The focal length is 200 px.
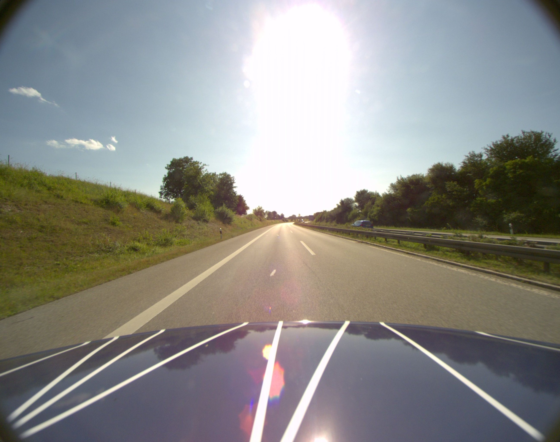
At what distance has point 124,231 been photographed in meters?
12.8

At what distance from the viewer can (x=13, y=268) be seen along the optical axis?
661cm

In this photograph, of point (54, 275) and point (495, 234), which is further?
point (495, 234)

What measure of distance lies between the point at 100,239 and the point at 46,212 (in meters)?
2.80

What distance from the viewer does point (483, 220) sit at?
21.6 meters

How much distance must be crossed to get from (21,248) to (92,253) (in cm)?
211

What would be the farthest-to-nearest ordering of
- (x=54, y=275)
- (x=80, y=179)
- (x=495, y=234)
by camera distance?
(x=80, y=179) → (x=495, y=234) → (x=54, y=275)

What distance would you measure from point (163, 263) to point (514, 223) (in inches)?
1140

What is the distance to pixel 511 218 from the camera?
61.3ft

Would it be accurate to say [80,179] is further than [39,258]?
Yes

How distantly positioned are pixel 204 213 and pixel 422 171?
3901 centimetres

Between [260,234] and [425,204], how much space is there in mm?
26148

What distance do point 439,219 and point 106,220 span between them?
3856cm

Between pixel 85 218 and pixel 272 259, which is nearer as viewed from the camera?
pixel 272 259

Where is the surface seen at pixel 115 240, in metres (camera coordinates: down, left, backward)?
(0.96, 9.39, -11.14)

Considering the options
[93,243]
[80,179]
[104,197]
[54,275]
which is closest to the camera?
[54,275]

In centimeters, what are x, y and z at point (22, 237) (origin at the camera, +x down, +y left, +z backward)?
(60, 1047, -797)

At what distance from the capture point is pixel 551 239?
1311cm

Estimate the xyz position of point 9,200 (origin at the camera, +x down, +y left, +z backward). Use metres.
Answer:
(-1.11, 13.15, -9.53)

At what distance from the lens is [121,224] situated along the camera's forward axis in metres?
13.6

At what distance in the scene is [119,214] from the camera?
47.6 ft

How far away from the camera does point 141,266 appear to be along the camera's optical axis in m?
7.16

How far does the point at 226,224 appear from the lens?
35.3 m
